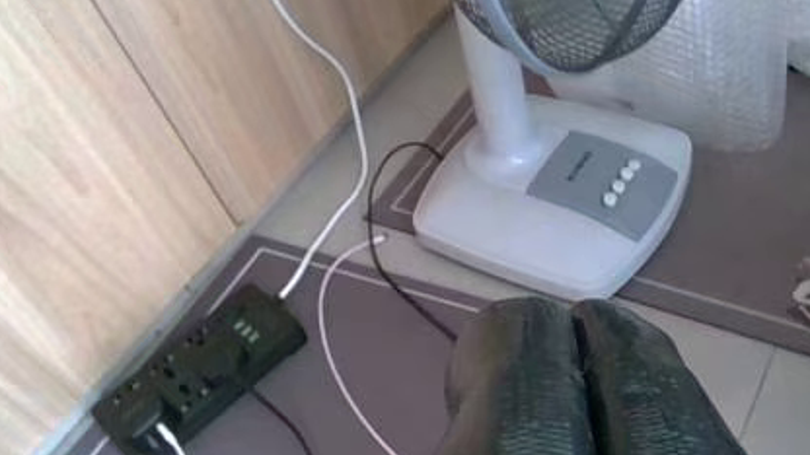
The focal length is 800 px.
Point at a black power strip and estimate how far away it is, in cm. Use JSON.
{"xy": [191, 380], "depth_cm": 74.2}
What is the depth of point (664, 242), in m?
0.800
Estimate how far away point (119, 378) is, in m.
0.793
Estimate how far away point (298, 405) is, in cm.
74.8
